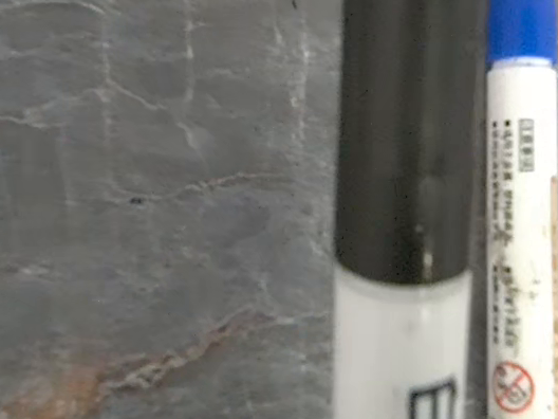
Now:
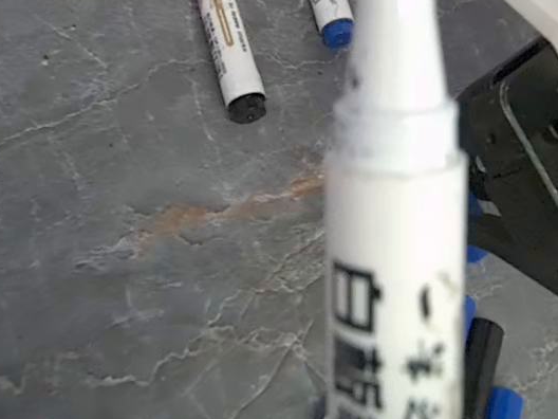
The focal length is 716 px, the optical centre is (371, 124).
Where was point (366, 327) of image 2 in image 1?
moved
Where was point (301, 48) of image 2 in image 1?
out of view
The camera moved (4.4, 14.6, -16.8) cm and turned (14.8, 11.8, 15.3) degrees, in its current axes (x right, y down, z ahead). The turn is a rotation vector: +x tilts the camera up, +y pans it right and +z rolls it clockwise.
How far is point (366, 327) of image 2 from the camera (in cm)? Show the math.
Same point in image 1: it moved, so can't triangulate
Depth by eye ≈ 6.3 cm
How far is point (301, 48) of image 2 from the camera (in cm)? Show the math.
Same point in image 1: out of view, so can't triangulate
Depth by eye ≈ 27.9 cm
